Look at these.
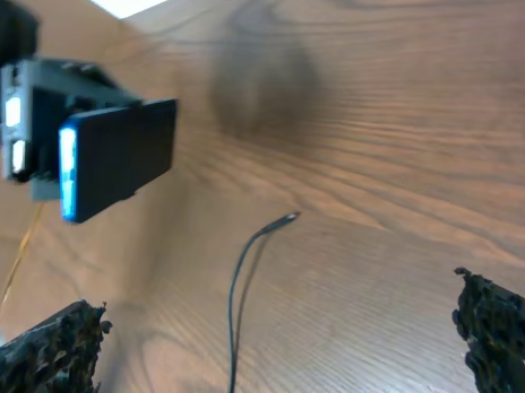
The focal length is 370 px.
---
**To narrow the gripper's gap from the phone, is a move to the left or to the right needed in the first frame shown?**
Left.

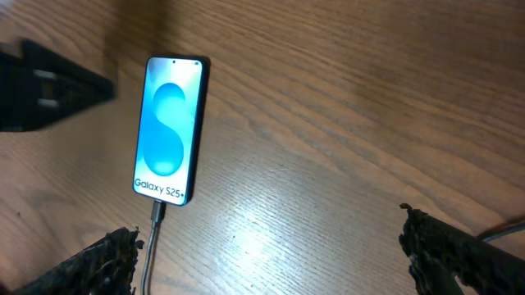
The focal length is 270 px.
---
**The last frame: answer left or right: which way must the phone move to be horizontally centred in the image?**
Right.

